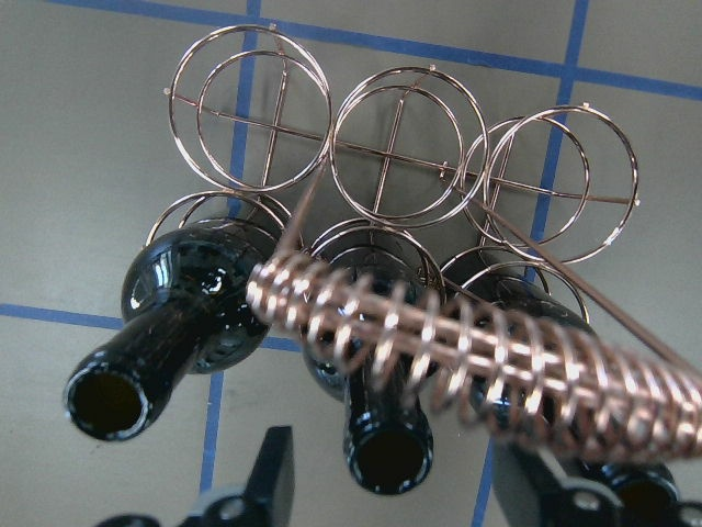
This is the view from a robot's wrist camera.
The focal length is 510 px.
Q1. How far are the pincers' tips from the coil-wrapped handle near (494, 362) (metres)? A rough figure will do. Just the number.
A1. 0.09

